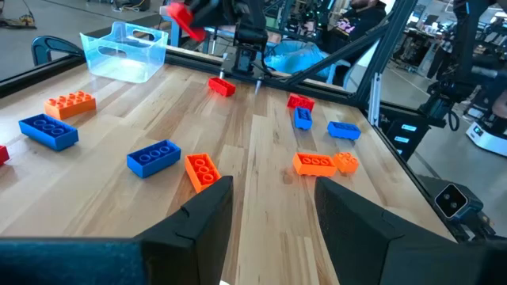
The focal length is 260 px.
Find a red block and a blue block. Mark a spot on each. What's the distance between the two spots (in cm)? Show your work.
Red block: pixel (224, 87), depth ~ 61.2 cm
Blue block: pixel (41, 127), depth ~ 34.1 cm
Offset across the image ~ 24.2 cm
Depth offset = 61.2 - 34.1 = 27.1 cm
Straight-line distance = sqrt(offset across the image**2 + depth offset**2) = sqrt(24.2**2 + 27.1**2) = 36.3 cm
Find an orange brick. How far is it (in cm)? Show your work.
Location: (312, 165)
Edge pixels: (293, 163), (335, 166)
Apparent size = sqrt((335 - 293)**2 + (166 - 163)**2) = 42 px
Physical size ~ 7.2 cm
Distance = focal length * physical size / apparent size = 260 * 7.2 / 42 = 44.6 cm
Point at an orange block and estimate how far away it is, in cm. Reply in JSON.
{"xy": [64, 107], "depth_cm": 39.6}
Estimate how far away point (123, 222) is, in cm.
27.2
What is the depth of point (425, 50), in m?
4.231
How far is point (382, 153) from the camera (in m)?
0.554
